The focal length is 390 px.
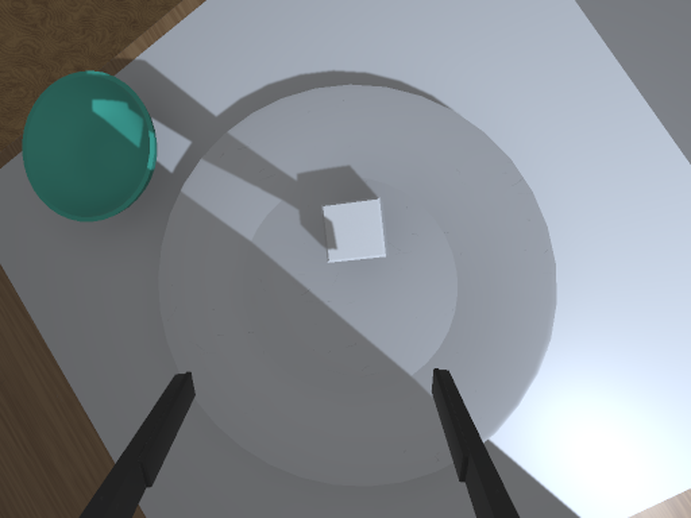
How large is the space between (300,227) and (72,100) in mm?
169

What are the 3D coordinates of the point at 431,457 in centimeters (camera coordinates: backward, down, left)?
(-22.2, 11.2, -4.8)

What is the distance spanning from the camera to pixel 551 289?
20.8 cm

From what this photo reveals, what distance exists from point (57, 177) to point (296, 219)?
162 mm

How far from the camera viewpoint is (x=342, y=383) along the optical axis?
24.2 centimetres

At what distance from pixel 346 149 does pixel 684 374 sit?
0.225 m

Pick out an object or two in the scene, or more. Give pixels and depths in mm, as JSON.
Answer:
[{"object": "cube", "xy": [355, 229], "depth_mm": 206}, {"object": "bowl", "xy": [89, 146], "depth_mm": 264}, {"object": "plate", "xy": [361, 325], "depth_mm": 239}]

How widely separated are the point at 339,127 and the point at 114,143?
153 mm

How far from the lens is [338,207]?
0.207 m

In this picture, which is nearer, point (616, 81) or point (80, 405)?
point (616, 81)

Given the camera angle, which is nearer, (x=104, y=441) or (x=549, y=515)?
(x=549, y=515)

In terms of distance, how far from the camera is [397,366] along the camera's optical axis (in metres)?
0.236

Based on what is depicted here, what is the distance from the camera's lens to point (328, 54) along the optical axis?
24.1 cm

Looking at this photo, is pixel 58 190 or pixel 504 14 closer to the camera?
pixel 504 14

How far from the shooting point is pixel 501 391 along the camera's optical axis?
216 mm

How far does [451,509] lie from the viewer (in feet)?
0.781

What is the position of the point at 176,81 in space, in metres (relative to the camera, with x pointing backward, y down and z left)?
(-0.257, -0.115, 0.110)

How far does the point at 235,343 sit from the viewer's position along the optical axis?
0.248 m
